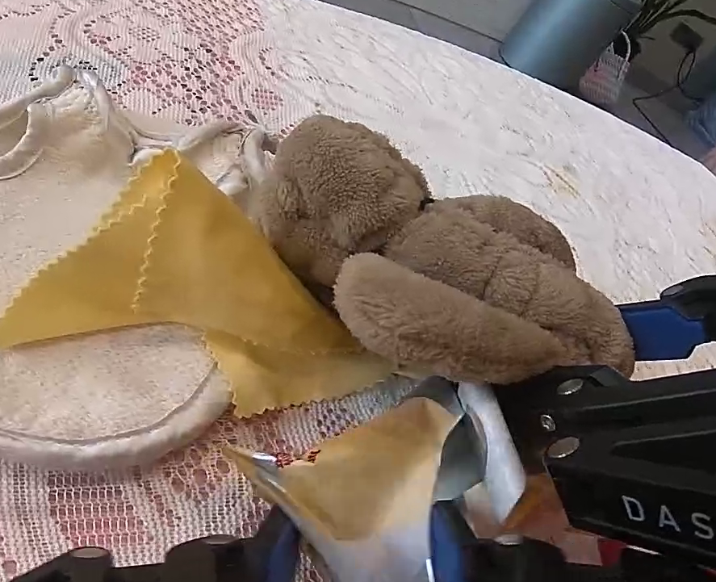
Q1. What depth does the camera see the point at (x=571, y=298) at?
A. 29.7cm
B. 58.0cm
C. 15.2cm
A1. C

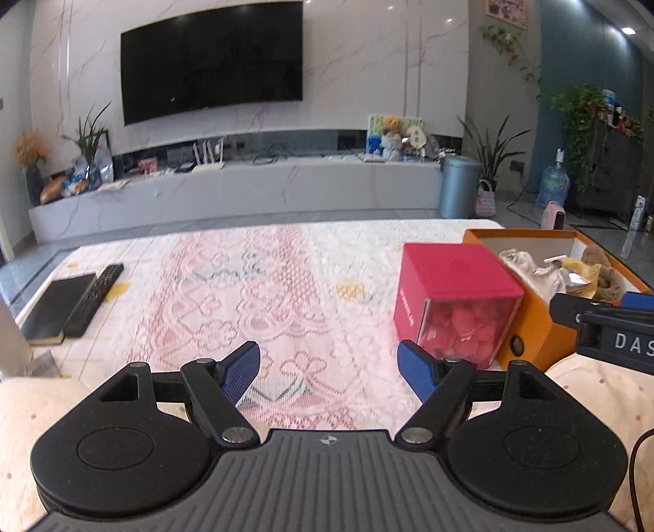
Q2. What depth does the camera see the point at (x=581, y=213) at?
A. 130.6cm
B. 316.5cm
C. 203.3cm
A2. C

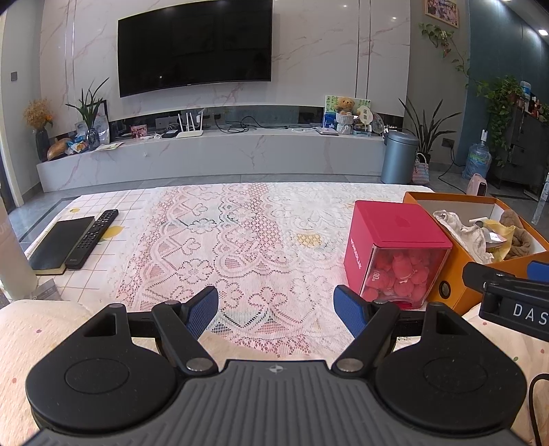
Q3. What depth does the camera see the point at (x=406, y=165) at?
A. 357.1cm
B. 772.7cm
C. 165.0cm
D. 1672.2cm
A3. C

